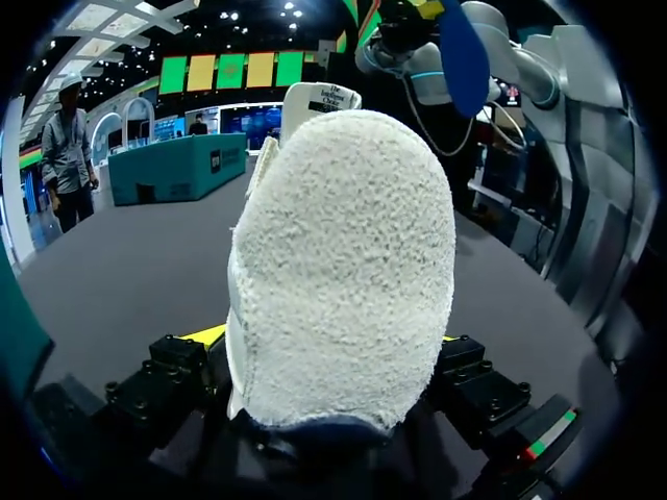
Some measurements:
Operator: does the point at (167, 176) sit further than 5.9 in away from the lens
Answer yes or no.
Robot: Yes.
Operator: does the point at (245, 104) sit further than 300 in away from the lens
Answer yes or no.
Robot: No.
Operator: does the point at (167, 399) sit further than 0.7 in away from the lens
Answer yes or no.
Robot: Yes.
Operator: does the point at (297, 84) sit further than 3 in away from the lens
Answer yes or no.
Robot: Yes.
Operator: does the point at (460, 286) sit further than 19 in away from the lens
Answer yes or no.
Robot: No.
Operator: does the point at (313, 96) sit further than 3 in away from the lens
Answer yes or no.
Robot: Yes.
